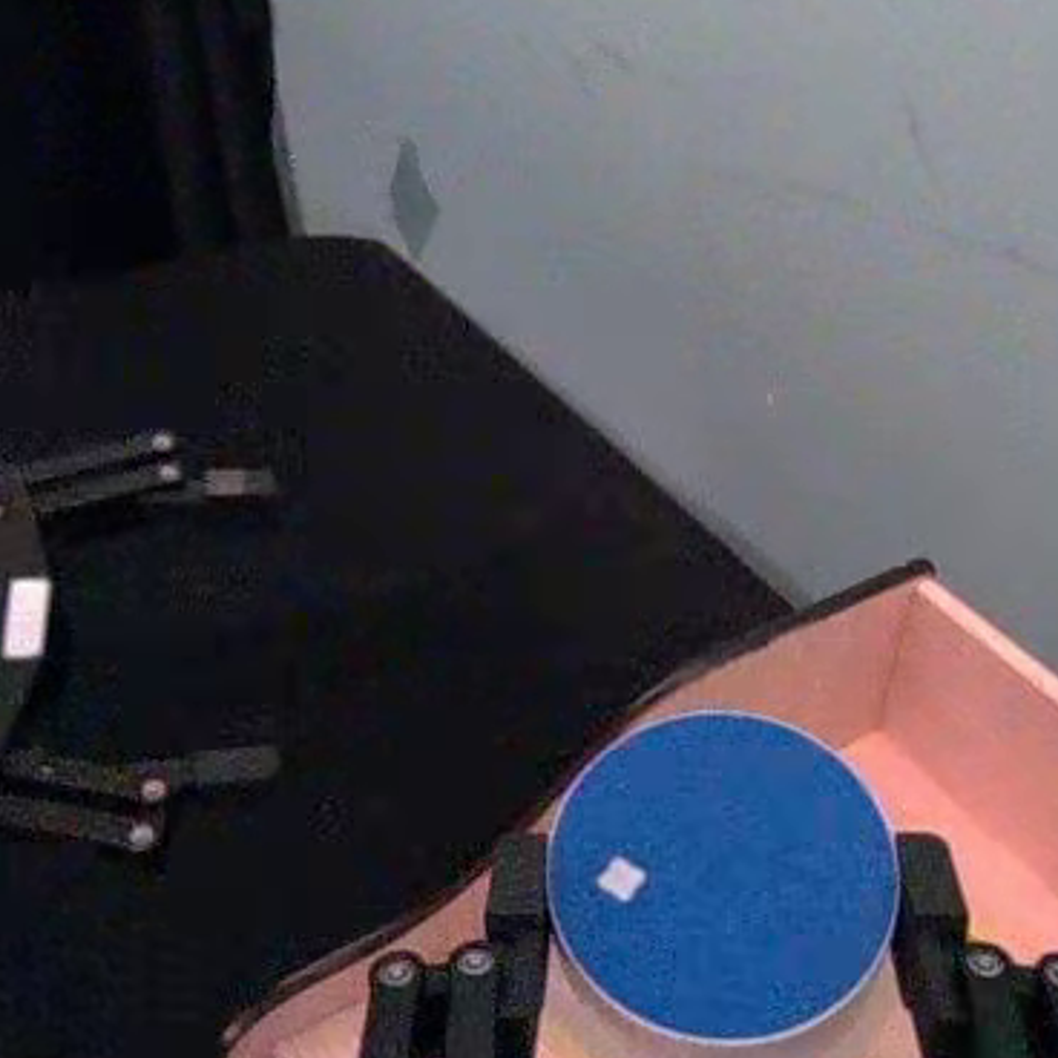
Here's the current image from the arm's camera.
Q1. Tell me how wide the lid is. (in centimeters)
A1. 4.7

